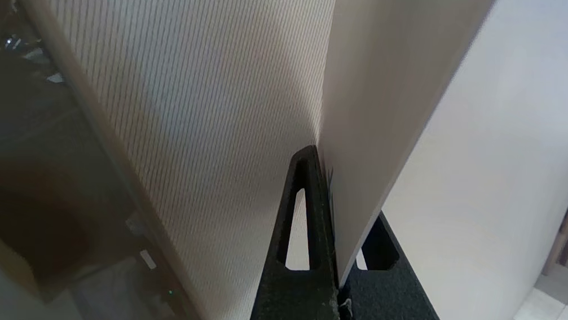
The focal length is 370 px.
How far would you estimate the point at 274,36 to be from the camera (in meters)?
0.131

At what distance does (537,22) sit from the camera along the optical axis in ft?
0.994

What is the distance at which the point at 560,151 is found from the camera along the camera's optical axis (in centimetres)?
55.2

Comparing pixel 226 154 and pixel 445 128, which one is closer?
pixel 226 154

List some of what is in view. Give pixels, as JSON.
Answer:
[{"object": "sign", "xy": [390, 78]}]

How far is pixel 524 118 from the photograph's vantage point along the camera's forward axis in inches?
14.53

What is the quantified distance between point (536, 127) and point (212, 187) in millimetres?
418

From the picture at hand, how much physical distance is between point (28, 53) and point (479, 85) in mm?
271

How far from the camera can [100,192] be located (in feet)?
0.371

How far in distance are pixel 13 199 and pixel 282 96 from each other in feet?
0.303

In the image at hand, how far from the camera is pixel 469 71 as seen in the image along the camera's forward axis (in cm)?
24.7

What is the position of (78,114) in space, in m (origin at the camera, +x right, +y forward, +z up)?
(-0.057, 0.102, 0.012)

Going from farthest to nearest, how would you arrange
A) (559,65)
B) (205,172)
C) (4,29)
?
(559,65) → (205,172) → (4,29)

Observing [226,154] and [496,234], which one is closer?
[226,154]

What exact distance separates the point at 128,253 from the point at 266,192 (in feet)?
0.192

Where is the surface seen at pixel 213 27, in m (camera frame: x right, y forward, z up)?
(-0.022, 0.116, 0.041)

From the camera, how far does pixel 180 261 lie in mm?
142

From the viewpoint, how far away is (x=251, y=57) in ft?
0.421
